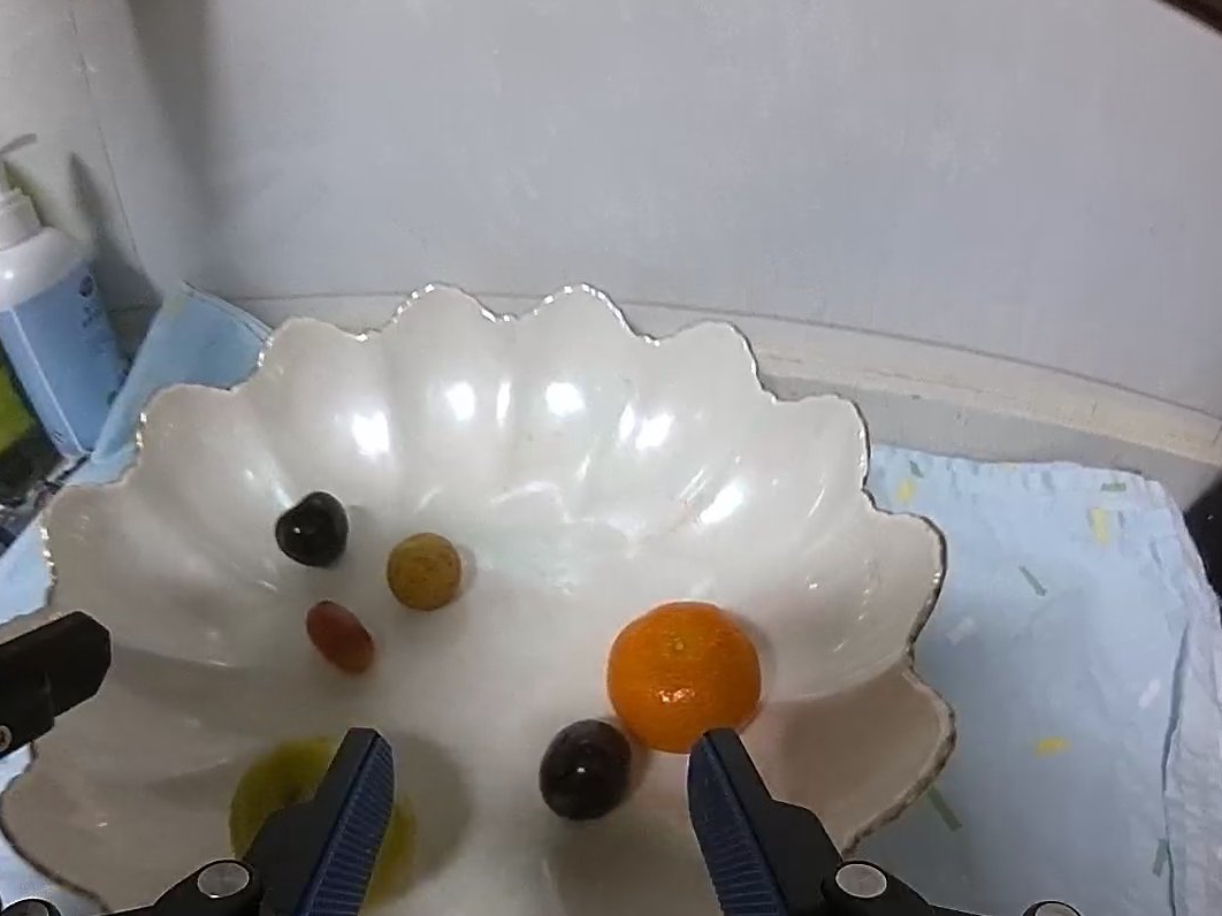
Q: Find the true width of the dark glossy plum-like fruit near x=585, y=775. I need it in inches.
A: 1.0
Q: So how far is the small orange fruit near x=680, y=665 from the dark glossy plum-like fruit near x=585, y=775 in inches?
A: 1.5
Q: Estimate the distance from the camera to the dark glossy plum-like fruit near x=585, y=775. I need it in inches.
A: 7.1
